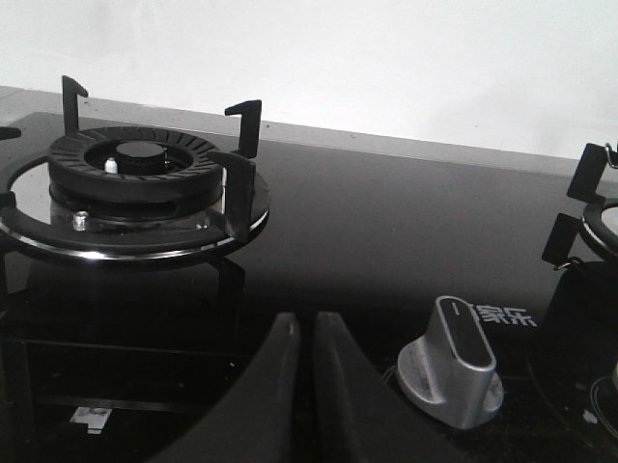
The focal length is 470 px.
pixel [442, 120] camera distance: 59.2 centimetres
greater camera distance (pixel [42, 29], pixel [109, 151]): pixel [42, 29]
pixel [13, 32] depth: 53.7 centimetres
pixel [457, 44] distance to camera: 55.3 centimetres
pixel [262, 75] camera range: 56.2 centimetres
pixel [441, 28] z distance from camera: 54.5 centimetres
range pixel [109, 151] to pixel [42, 29]: 29.8 centimetres
